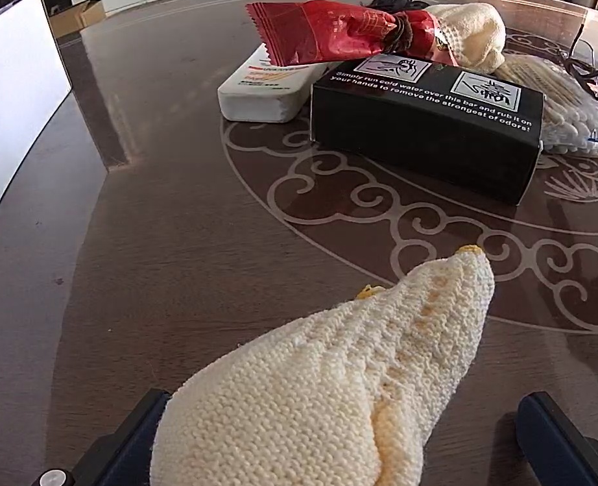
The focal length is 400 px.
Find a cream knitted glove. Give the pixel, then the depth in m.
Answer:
(316, 448), 0.059 m

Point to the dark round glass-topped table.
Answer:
(148,233)

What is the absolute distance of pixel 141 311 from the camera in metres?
0.143

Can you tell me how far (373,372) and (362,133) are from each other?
0.430 ft

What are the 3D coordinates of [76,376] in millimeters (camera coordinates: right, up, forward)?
(-85, -47, 127)

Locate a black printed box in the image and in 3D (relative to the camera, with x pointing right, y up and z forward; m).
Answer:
(424, 129), at (0.053, 0.050, 0.160)

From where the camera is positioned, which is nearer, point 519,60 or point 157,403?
point 157,403

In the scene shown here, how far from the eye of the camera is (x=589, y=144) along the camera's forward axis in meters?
0.167

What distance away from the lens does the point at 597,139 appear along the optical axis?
0.158 metres

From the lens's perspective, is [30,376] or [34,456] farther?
[30,376]

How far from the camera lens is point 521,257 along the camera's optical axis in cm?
14.3

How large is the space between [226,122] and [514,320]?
0.592ft

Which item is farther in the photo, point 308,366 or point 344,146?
point 344,146

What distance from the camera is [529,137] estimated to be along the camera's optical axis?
139 mm

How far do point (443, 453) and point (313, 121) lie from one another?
0.503 ft

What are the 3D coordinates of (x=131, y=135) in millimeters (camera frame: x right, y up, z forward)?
(-105, 68, 227)

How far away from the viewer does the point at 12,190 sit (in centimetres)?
21.2

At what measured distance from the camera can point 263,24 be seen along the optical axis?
0.508 feet

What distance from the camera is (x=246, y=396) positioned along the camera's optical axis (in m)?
0.066

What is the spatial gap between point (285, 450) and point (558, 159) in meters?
0.207
